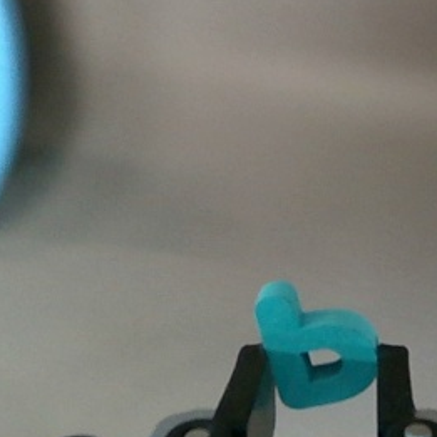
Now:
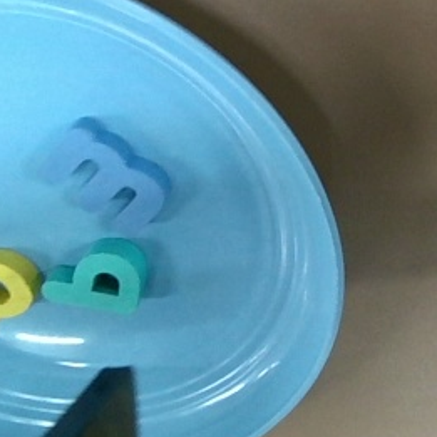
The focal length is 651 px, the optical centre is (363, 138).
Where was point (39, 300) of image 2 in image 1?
out of view
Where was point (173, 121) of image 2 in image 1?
out of view
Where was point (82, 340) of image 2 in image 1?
out of view
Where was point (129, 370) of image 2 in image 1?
on the gripper
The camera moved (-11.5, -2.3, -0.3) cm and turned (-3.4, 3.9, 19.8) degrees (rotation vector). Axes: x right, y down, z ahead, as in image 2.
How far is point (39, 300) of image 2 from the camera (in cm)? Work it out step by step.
In image 1: out of view, so can't triangulate
Estimated depth ≈ 22.3 cm
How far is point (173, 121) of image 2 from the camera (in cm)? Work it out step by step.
In image 1: out of view, so can't triangulate
Estimated depth ≈ 19.5 cm
